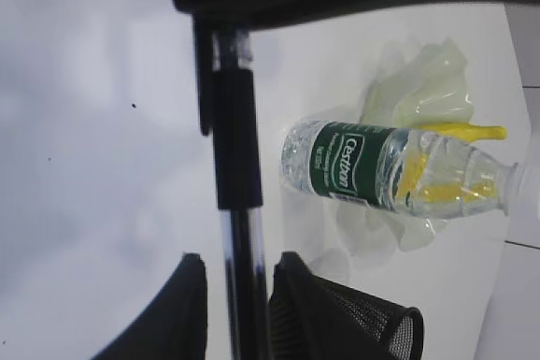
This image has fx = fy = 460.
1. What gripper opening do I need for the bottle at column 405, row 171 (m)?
From the image, the width of the bottle at column 405, row 171 is estimated at 0.059 m.
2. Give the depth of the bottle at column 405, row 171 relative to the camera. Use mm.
The distance from the camera to the bottle at column 405, row 171 is 311 mm.
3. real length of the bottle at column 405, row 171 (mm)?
The overall length of the bottle at column 405, row 171 works out to 168 mm.
